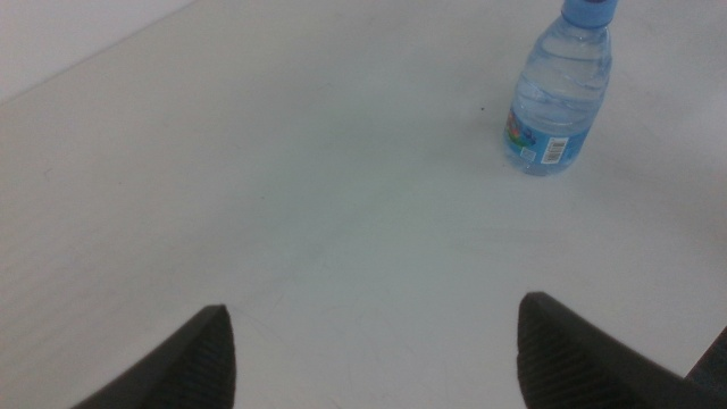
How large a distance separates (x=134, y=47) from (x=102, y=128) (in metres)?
0.12

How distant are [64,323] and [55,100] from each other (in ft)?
0.87

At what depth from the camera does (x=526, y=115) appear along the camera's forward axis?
397 mm

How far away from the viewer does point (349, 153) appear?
0.47 m

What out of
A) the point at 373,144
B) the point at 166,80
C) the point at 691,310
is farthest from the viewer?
the point at 166,80

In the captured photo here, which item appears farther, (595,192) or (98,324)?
(595,192)

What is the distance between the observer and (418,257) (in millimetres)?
405

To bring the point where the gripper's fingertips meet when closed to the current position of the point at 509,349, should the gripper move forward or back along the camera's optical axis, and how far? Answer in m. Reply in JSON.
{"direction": "forward", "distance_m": 0.240}

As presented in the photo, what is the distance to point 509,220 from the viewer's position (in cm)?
41.8

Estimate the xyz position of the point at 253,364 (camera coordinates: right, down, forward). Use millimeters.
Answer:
(-77, 113, 365)

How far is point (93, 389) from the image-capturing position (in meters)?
0.36

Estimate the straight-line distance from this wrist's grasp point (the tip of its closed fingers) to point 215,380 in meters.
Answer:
0.04

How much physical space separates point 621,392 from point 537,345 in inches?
1.18

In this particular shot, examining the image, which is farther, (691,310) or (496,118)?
(496,118)

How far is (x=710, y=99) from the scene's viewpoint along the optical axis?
47.3cm

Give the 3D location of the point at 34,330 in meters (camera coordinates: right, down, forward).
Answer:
(-0.251, 0.096, 0.395)

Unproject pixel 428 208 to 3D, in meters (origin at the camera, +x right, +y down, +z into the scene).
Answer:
(0.055, 0.004, 0.431)

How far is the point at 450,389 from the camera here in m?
0.35

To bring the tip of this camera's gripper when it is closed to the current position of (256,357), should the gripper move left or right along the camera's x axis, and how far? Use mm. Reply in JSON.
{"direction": "left", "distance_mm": 80}

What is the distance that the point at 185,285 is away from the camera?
0.41 m

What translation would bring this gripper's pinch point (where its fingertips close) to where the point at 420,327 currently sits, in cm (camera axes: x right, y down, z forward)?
(3.8, 5.8, 25.3)

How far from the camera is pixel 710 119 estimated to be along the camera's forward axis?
0.46 meters

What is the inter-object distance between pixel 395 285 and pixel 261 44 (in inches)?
13.02

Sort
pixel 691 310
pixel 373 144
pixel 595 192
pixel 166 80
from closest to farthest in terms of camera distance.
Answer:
pixel 691 310
pixel 595 192
pixel 373 144
pixel 166 80

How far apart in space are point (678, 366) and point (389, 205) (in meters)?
0.24

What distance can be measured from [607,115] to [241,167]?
1.109ft

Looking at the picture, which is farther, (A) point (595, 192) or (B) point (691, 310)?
(A) point (595, 192)
